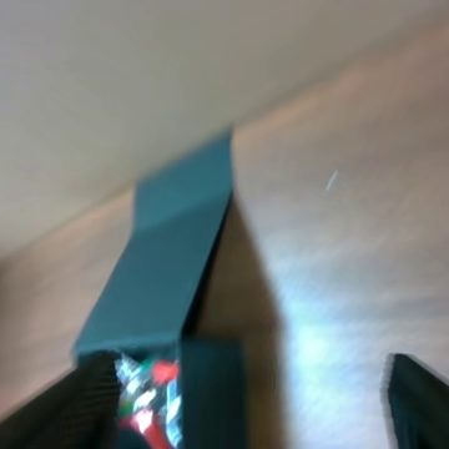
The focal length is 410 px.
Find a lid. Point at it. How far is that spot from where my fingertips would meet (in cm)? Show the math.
Where the fingertips would meet: at (254, 371), depth ≈ 9.5 cm
Lid: at (139, 316), depth ≈ 41.5 cm
Ahead = object depth - fingertip depth = 41.5 - 9.5 = 32.0 cm
Right of the fingertips ≈ -11.9 cm
Down from the fingertips ≈ 6.1 cm
Straight-line distance = √(ahead² + right² + down²) = √(32.0² + (-11.9)² + 6.1²) = 34.7 cm
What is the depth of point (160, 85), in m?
0.405
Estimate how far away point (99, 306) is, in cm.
49.8
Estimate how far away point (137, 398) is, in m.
0.455
